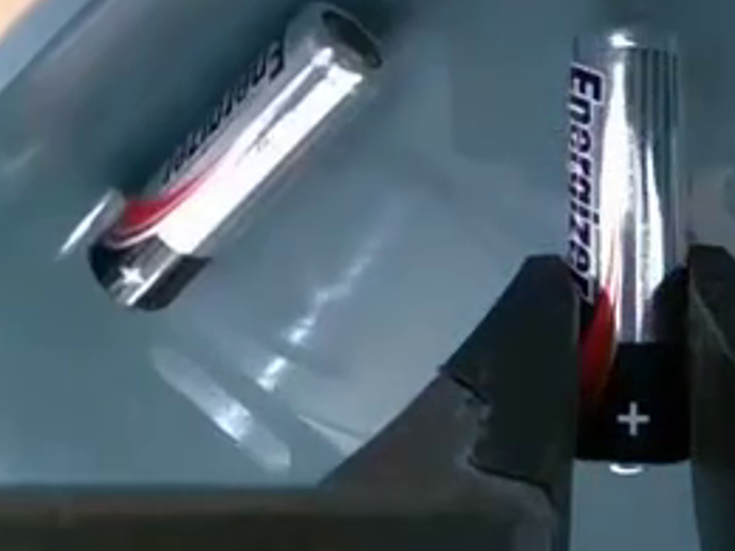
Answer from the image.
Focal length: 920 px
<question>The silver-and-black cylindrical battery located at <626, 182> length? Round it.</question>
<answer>approx. 0.05 metres</answer>
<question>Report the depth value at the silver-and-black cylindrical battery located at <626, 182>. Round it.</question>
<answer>approx. 0.10 metres</answer>
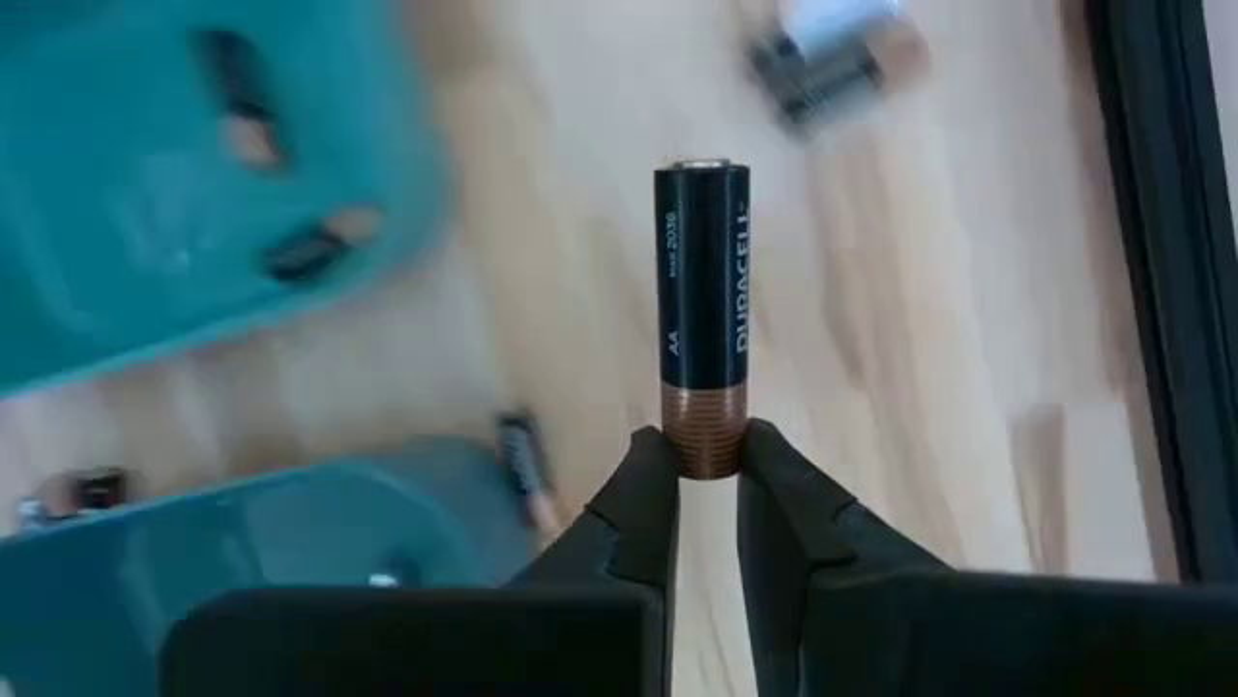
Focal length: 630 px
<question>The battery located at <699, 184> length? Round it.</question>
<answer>approx. 0.05 metres</answer>
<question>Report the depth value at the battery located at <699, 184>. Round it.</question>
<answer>approx. 0.08 metres</answer>
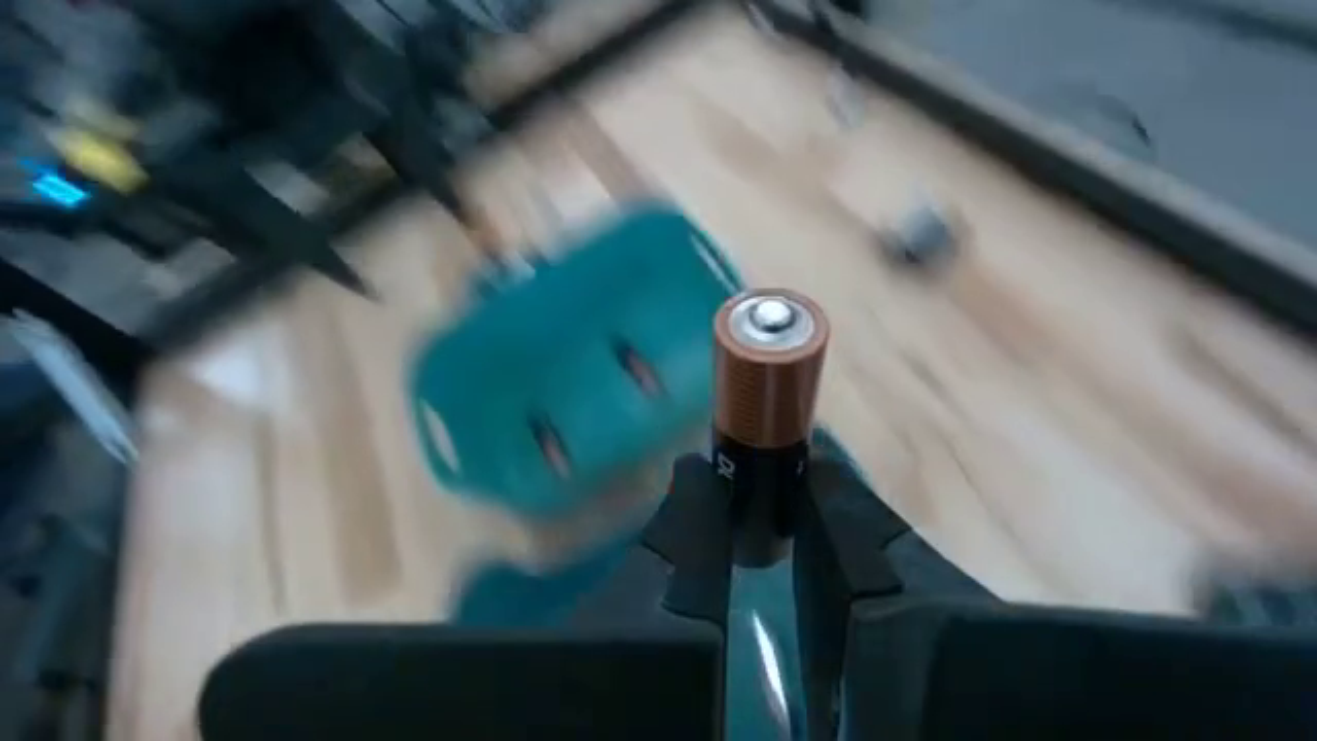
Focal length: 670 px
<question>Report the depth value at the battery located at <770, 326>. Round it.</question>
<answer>approx. 0.09 metres</answer>
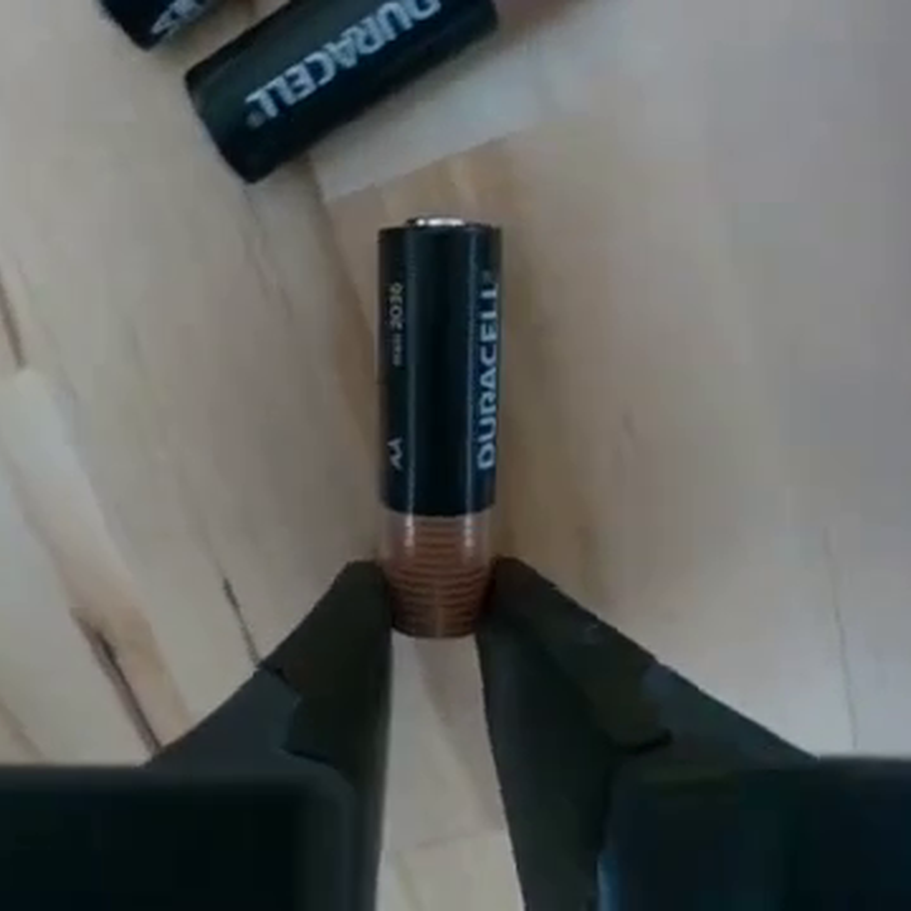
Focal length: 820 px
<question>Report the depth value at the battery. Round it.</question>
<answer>approx. 0.07 metres</answer>
